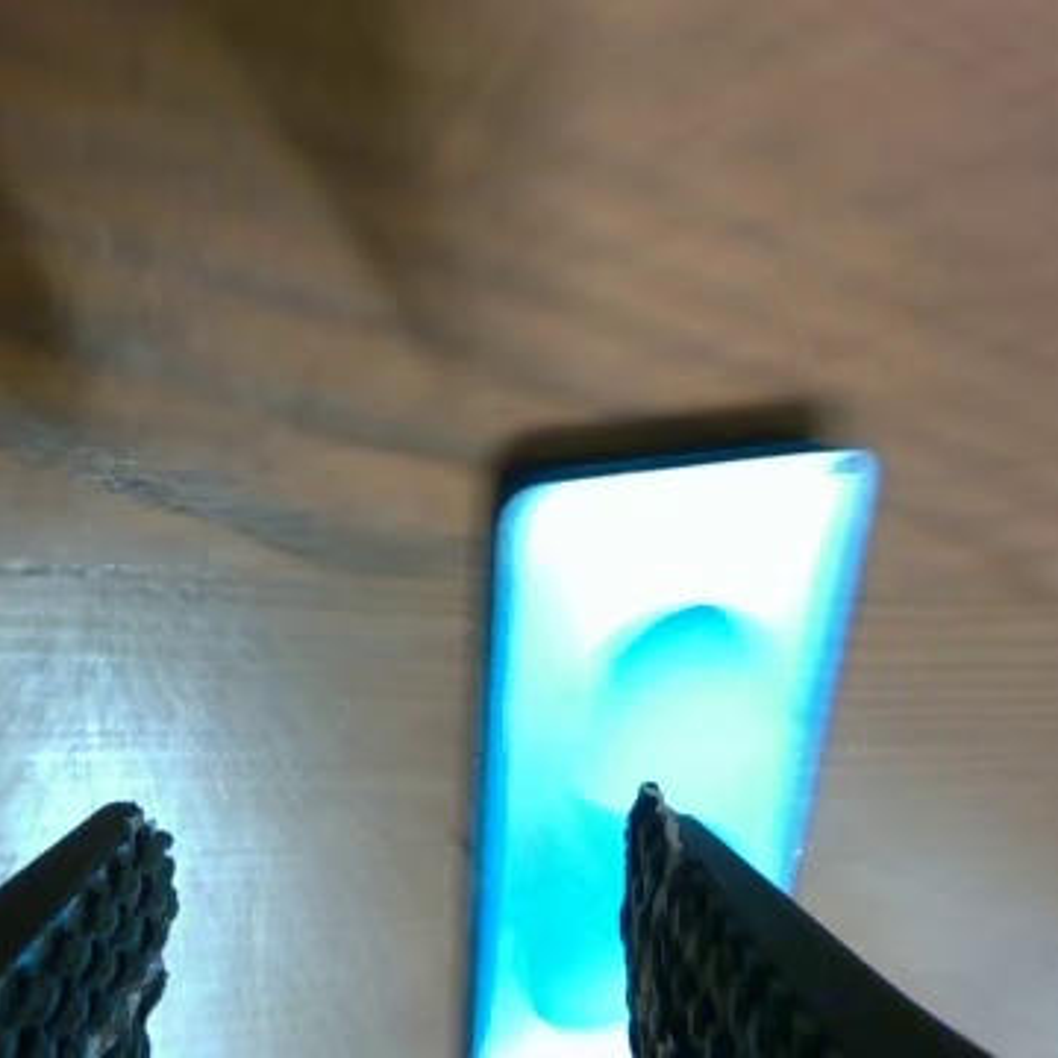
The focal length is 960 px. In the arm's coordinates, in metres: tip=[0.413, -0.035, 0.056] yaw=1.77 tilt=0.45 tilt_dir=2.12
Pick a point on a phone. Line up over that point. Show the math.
Phone: pixel (680, 539)
Where the gripper would land: (235, 635)
Error right in the picture ≈ 0.077 m
Error up in the picture ≈ 0.010 m
Picture right, in the arm's axes = (cos(yaw), sin(yaw)) = (cos(1.77), sin(1.77)) = (-0.198, 0.980)
Picture up, in the arm's axes = (-sin(yaw), cos(yaw)) = (-0.980, -0.198)
Move = error right × picture right + error up × picture up = 0.077 × (-0.198, 0.980) + 0.010 × (-0.980, -0.198) = (-0.025, 0.073) m
Target = tip + move = (0.413, -0.035) + (-0.025, 0.073) = (0.388, 0.038) m
Length of the move = √((-0.025)² + 0.073²) = 0.077 m
Lined up before the move (within 0.02 m)? 0.077 ≥ 0.02, so no
